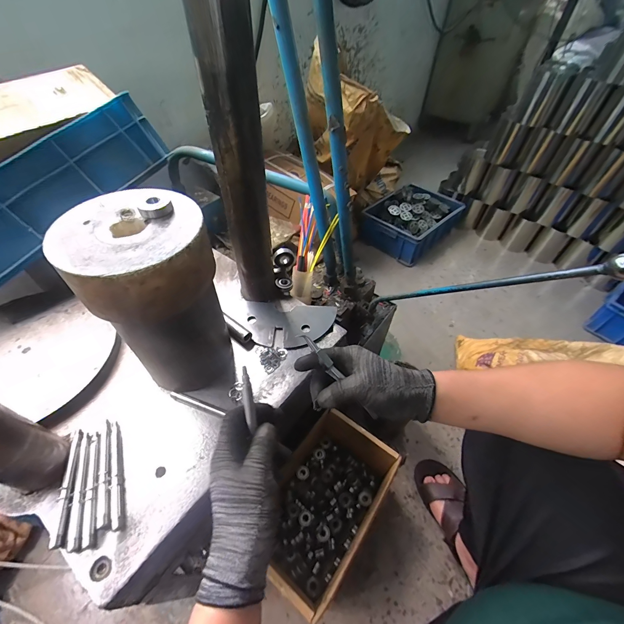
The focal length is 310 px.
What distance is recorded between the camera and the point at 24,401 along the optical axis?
429 mm

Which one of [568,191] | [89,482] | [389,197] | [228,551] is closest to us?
[228,551]

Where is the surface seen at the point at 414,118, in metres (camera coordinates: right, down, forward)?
(0.782, -1.479, 2.354)

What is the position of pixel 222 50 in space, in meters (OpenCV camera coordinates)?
(-0.089, -0.261, 0.308)

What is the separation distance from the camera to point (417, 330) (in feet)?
3.74

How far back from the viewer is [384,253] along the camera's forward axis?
141.5cm

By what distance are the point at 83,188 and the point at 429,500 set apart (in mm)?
994

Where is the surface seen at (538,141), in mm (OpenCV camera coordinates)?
(921, -693, 1254)

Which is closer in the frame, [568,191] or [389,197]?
[568,191]

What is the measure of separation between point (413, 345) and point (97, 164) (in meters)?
0.98

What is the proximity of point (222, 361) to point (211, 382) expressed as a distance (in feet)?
0.12

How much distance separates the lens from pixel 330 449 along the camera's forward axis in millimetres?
806

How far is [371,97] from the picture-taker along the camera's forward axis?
90.7 centimetres

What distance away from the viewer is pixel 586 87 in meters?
1.11

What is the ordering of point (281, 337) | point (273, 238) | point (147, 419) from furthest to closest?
point (273, 238)
point (281, 337)
point (147, 419)

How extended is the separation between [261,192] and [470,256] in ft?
4.33

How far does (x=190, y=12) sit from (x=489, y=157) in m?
1.60

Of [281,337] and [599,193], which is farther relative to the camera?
[599,193]

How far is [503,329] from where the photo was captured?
125.0 cm

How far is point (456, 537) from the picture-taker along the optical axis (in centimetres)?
66.9

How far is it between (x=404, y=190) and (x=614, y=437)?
1.39 m

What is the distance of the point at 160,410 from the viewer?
45.5 centimetres

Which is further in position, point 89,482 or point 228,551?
point 89,482
